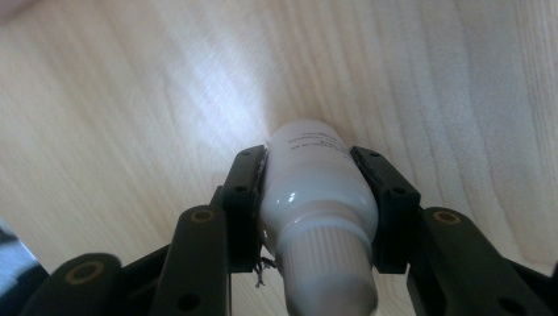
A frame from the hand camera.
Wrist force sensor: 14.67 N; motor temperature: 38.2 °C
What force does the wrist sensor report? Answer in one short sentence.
The wrist sensor reports a force of 14.67 N.
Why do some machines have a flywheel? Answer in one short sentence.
A flywheel stores rotational energy and helps keep a machine's speed steady.
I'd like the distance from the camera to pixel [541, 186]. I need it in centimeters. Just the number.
12.4
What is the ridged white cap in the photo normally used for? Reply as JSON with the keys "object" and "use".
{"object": "ridged white cap", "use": "closing a container"}
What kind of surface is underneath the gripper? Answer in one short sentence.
A light wood-grain surface is underneath the gripper.
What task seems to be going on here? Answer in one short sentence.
The gripper is grasping a white bottle.
